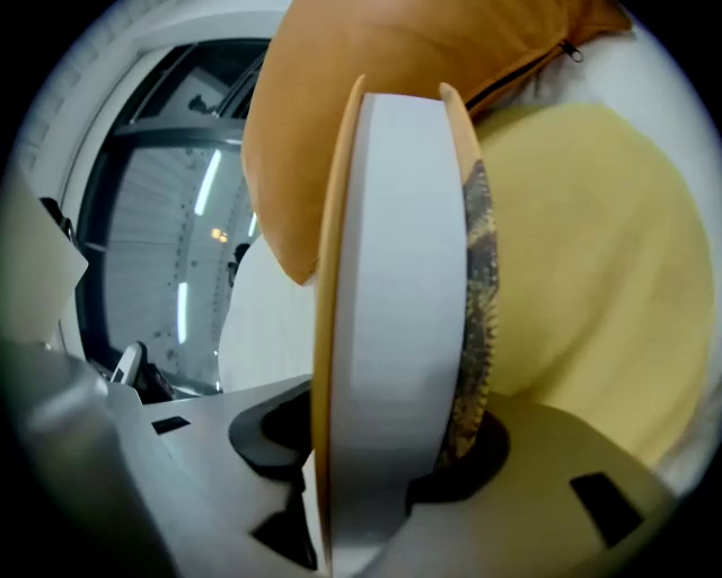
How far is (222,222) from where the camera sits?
372.6 cm

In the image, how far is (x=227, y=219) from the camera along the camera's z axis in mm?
3906

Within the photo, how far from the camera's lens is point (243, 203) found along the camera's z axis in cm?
437.1

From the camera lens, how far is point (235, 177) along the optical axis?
3.522 metres

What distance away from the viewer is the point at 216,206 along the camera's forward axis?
317.3 centimetres

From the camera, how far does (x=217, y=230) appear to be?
3375 millimetres

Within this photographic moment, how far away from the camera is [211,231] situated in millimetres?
3323

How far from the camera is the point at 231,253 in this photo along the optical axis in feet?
14.674
